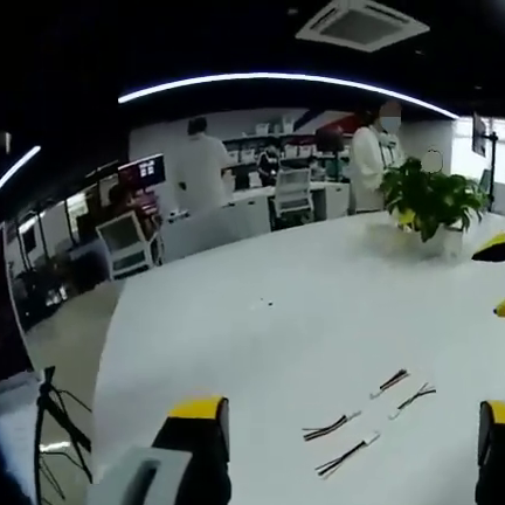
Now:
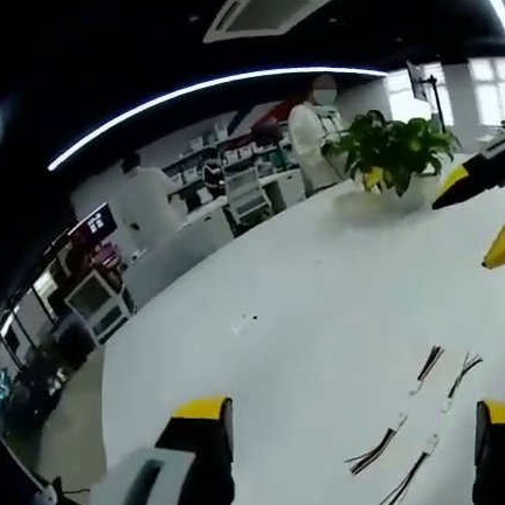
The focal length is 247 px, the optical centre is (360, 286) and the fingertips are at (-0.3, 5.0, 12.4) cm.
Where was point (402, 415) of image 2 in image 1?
[357, 409]
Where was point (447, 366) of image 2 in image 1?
[406, 386]
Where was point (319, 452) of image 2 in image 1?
[285, 417]
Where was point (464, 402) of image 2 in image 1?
[408, 417]
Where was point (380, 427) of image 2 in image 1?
[337, 411]
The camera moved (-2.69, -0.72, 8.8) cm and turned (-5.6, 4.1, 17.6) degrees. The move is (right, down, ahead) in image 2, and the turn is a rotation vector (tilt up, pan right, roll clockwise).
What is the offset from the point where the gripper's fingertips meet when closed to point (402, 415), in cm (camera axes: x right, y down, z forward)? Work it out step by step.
Same point in image 1: (357, 409)
Lens distortion: significant, but it mostly cancels in the depth
With the camera's turn undone = (357, 409) rotated by (5.6, -4.1, -17.6) degrees = (372, 378)
Disparity in y = 378 − 415 = -37 px
Pixels from centre = 378 − 286 = 92 px
Depth = (focal length × move down − pixels from centre × move ahead) / disparity = (247 × (-0.72) − 92 × 8.8) / (-37) = (-177.84 − 809.6) / (-37) = -987.44 / (-37) = 26.7 cm
Right of the camera ≈ 5.1 cm
Down from the camera ≈ 15.6 cm
Offset = (right, down, depth) − fingertips = (5.1, 15.6, 26.7) − (-0.3, 5.0, 12.4) = (5.4, 10.6, 14.3) cm
Between the fingers? no
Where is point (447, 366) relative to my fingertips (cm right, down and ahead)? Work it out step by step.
Same point in image 1: (406, 386)
Lens distortion: small
With the camera's turn undone = (406, 386) rotated by (5.6, -4.1, -17.6) degrees = (410, 343)
Disparity in x = 410 − 447 = -37 px
Pixels from centre = 410 − 360 = 50 px
Depth = (focal length × move right − pixels from centre × move ahead) / disparity = (247 × (-2.69) − 50 × 8.8) / (-37) = (-664.43 − 440) / (-37) = -1104.43 / (-37) = 29.8 cm
Right of the camera ≈ 11.4 cm
Down from the camera ≈ 10.4 cm
Offset = (right, down, depth) − fingertips = (11.4, 10.4, 29.8) − (-0.3, 5.0, 12.4) = (11.7, 5.4, 17.4) cm
Between the fingers? no
